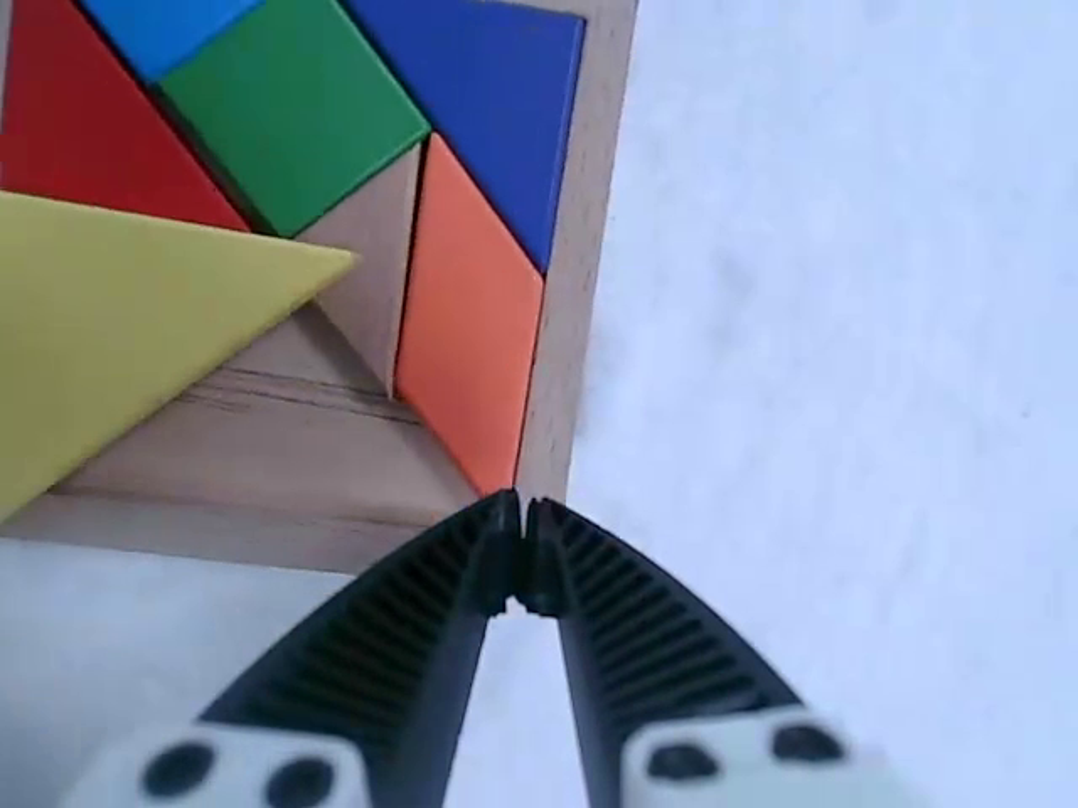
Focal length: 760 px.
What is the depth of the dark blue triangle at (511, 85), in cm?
15.2
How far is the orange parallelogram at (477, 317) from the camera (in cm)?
15.9
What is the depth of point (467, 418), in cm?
15.8
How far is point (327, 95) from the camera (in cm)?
15.1
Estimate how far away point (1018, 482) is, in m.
0.177
